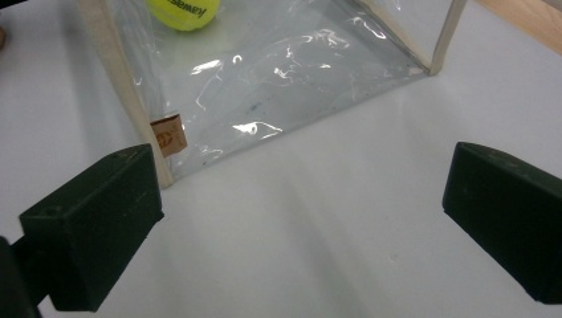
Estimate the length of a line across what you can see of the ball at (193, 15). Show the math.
Actual span ≈ 5.3 cm
Edge pixels: (155, 15), (215, 15)
Apparent span = 215 - 155 = 60 px
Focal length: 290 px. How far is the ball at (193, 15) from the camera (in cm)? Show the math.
Depth = focal length * actual span / apparent span = 290 * 5.3 / 60 = 25.6 cm
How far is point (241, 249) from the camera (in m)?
0.18
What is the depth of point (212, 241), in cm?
18.7
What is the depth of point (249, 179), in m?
0.21
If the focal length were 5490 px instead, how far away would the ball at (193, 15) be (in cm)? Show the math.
Depth = focal length * actual span / apparent span = 5490 * 5.3 / 60 = 484.9 cm
